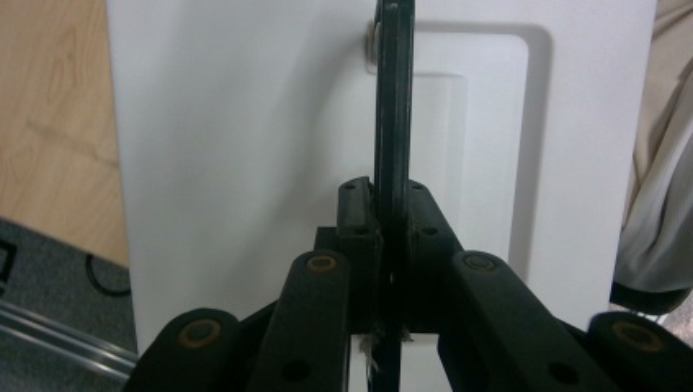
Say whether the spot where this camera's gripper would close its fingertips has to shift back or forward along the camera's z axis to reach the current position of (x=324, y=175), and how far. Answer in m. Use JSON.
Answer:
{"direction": "forward", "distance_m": 0.062}

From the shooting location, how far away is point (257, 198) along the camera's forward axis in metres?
0.177

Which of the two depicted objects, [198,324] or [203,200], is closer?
[198,324]

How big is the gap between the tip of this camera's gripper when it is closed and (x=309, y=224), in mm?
72

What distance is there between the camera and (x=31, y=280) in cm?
99.5

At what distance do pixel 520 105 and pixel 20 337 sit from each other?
4.651 ft

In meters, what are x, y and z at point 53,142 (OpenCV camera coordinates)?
(-0.238, -0.043, 0.285)

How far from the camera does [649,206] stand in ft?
1.129

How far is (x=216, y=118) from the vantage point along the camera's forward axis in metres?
0.169

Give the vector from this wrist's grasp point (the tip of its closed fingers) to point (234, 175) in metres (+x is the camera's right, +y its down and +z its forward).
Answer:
(-0.065, -0.018, 0.061)

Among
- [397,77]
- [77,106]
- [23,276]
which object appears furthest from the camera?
[23,276]

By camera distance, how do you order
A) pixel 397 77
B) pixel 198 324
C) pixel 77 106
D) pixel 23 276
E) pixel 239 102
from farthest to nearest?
pixel 23 276 > pixel 77 106 > pixel 239 102 > pixel 397 77 > pixel 198 324

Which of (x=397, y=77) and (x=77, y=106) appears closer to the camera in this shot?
(x=397, y=77)

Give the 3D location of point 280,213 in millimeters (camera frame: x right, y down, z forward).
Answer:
(-33, 8, 178)

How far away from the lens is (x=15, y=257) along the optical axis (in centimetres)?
97.9

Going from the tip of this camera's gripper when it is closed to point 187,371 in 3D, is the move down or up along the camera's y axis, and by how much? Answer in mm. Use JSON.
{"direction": "down", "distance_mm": 18}

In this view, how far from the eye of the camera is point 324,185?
0.580 feet

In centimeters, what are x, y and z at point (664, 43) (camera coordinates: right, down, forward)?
(29.2, -14.1, 32.4)

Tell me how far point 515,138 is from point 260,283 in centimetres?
14.9

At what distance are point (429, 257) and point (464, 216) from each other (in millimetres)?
113

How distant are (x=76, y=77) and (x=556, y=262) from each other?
36.0cm

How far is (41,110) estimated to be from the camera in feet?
0.918

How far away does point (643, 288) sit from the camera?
370mm

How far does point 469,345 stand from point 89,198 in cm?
33.1

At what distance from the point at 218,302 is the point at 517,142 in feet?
0.571

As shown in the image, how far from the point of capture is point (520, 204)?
0.182m
